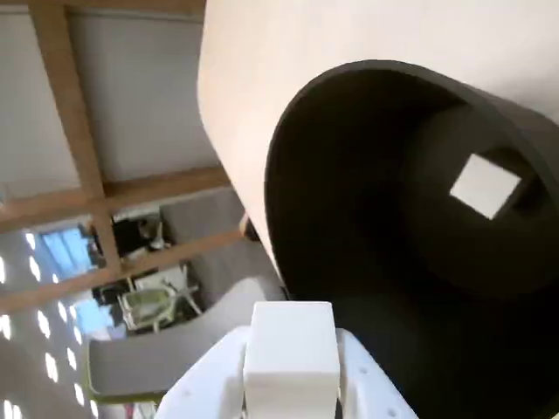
Check whether the distance from the camera to the black pot @ (349, 201) is below 17in. Answer yes or no.
Answer:
Yes
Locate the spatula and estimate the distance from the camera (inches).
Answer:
Not in frame
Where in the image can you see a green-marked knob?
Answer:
Not in this picture
